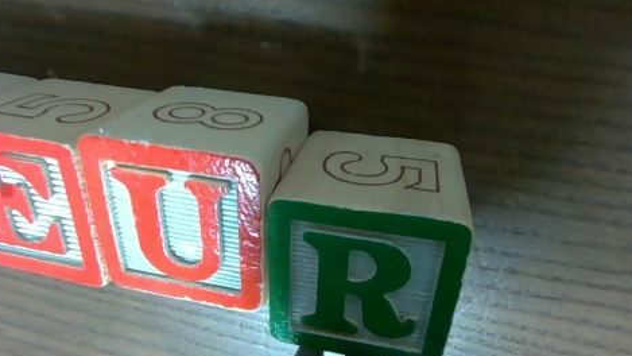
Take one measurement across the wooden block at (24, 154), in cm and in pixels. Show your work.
Physical size ≈ 3.8 cm
Endpoints: (0, 264), (41, 81)
Size in pixels = sqrt((41 - 0)^2 + (264 - 81)^2) = 188 px
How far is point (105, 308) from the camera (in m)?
0.132
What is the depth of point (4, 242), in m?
0.081
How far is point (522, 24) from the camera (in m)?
0.073
